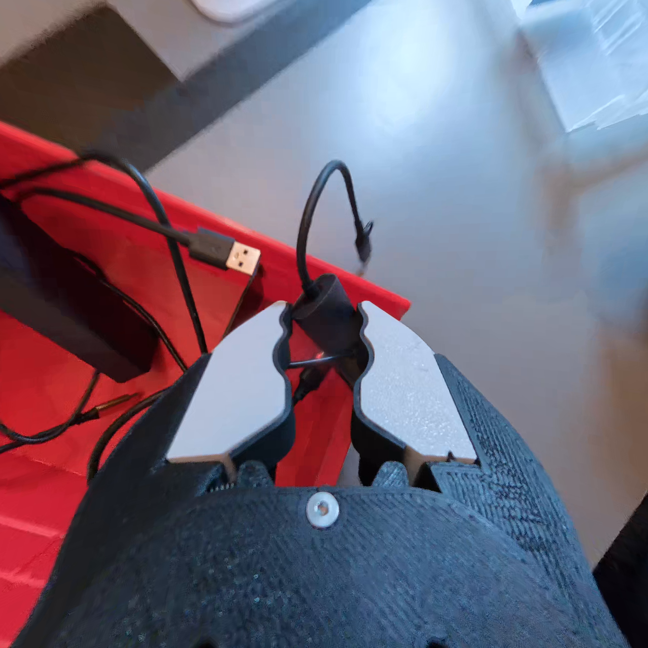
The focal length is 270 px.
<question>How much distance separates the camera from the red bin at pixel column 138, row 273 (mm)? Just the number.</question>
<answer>224</answer>
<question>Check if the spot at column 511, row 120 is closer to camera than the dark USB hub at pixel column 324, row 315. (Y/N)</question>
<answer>N</answer>
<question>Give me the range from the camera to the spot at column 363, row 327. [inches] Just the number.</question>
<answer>4.2</answer>
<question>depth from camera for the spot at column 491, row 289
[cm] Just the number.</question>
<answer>27.5</answer>
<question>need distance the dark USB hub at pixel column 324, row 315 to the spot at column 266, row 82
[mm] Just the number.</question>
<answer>265</answer>
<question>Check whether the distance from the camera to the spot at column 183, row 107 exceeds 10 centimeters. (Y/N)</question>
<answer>Y</answer>
